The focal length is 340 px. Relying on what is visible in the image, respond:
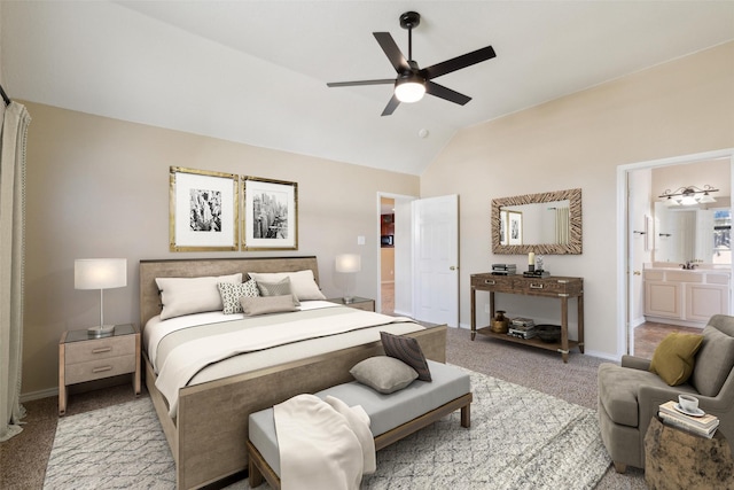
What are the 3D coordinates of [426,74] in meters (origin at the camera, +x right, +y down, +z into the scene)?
(0.44, -1.27, 2.54)

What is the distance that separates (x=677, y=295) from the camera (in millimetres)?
5309

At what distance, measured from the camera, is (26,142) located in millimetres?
2963

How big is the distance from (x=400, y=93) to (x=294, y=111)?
6.16 feet

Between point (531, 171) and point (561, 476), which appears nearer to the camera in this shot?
point (561, 476)

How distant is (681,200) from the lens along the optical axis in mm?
5430

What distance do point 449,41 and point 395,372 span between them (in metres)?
2.81

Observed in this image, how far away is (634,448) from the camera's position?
192cm

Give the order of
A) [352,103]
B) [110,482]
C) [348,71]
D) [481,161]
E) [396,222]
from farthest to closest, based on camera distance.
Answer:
[396,222] > [481,161] > [352,103] > [348,71] > [110,482]

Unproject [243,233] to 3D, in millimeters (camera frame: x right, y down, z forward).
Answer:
(-1497, -139, 4152)

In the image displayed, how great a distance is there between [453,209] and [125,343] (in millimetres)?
4453

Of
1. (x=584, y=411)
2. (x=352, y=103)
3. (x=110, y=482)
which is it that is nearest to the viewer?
(x=110, y=482)

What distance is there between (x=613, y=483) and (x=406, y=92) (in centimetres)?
278

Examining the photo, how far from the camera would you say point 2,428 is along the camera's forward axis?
2324 millimetres

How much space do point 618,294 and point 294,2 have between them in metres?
4.28

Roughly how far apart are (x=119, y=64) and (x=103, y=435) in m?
2.96

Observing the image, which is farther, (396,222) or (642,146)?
(396,222)

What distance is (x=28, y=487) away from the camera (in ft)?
6.12

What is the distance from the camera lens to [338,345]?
241 centimetres

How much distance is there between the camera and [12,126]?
241cm

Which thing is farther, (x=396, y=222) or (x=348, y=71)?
(x=396, y=222)

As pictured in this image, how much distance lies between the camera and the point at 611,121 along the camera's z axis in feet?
12.6

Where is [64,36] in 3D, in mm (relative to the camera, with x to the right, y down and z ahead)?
(-2349, -1622, 2658)
